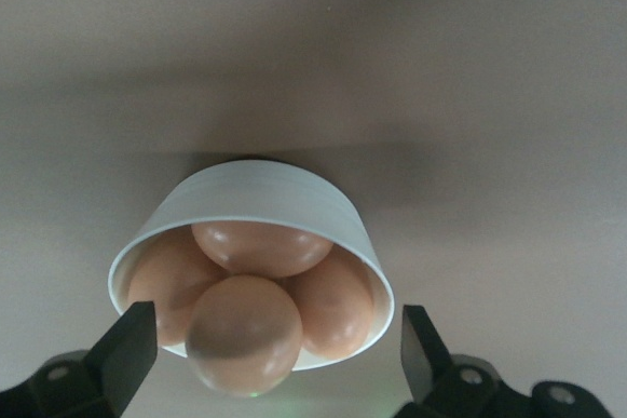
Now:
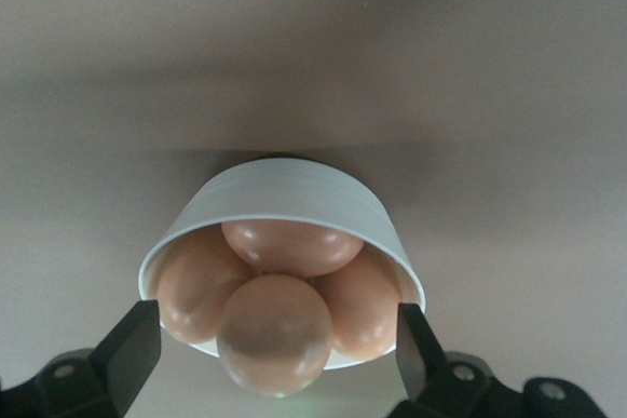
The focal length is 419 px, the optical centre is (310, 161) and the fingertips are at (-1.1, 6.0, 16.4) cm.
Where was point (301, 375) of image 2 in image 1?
[270, 376]
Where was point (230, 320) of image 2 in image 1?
[198, 322]
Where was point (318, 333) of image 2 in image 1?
[287, 334]
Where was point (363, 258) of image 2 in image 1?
[333, 259]
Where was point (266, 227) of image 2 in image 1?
[235, 229]
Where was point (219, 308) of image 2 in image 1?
[188, 310]
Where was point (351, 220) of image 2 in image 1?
[320, 222]
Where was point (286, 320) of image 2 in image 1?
[254, 321]
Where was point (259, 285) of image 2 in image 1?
[227, 287]
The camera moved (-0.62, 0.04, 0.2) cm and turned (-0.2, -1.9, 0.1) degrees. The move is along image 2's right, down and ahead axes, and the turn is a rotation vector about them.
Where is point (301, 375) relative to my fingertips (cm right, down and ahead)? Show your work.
In image 1: (270, 376)
Lens distortion: small
Corrected for the turn = (270, 376) rotated by (0.2, 1.9, -0.1) degrees = (284, 374)
Shift in x = 284 - 301 = -17 px
Pixels from centre = 284 - 310 = -26 px
Depth = (focal length × move right - pixels from centre × move ahead) / shift = (419 × (-0.62) - (-26) × 0.2) / (-17) = (-259.78 - (-5.2)) / (-17) = -254.58 / (-17) = 15.0 cm
Right of the camera = (x - centre x) × depth / focal length = (301 - 310) × 15.0 / 419 = -0.3 cm
Down from the camera = (y - centre y) × depth / focal length = (375 - 161) × 15.0 / 419 = 7.7 cm
Offset = (right, down, depth) - fingertips = (-0.3, 7.7, 15.0) - (-1.1, 6.0, 16.4) = (0.8, 1.7, -1.4) cm
Between the fingers? maybe
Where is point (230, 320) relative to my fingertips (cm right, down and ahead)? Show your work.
In image 1: (198, 322)
Lens distortion: small
Corrected for the turn = (198, 322) rotated by (0.2, 1.9, -0.1) degrees = (213, 319)
Shift in x = 213 - 230 = -17 px
Pixels from centre = 213 - 310 = -97 px
Depth = (focal length × move right - pixels from centre × move ahead) / shift = (419 × (-0.62) - (-97) × 0.2) / (-17) = (-259.78 - (-19.4)) / (-17) = -240.38 / (-17) = 14.1 cm
Right of the camera = (x - centre x) × depth / focal length = (230 - 310) × 14.1 / 419 = -2.7 cm
Down from the camera = (y - centre y) × depth / focal length = (320 - 161) × 14.1 / 419 = 5.4 cm
Offset = (right, down, depth) - fingertips = (-2.7, 5.4, 14.1) - (-1.1, 6.0, 16.4) = (-1.6, -0.6, -2.3) cm
Between the fingers? yes
